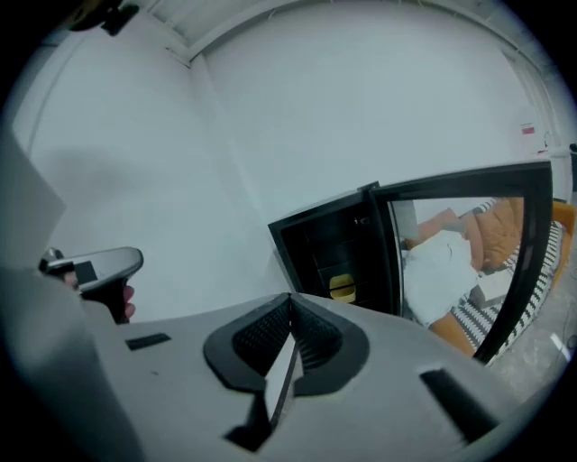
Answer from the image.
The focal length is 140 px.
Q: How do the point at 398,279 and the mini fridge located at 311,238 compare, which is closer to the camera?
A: the point at 398,279
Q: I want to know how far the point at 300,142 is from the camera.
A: about 67 cm
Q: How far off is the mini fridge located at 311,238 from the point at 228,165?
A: about 68 cm
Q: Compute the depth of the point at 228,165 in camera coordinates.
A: about 77 cm
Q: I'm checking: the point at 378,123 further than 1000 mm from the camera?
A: no
